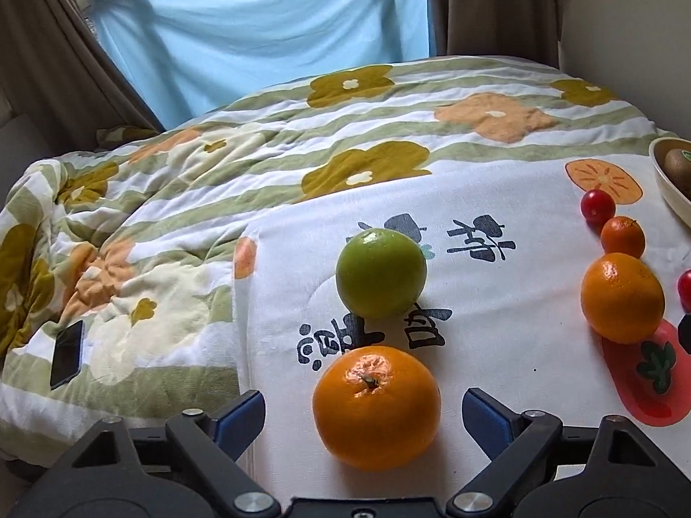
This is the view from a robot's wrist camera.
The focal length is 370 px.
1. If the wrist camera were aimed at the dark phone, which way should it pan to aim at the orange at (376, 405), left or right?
right
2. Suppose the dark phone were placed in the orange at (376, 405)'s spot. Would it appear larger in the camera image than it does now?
yes
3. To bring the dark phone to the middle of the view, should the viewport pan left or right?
left
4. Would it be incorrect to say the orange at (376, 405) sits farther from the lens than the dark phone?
yes
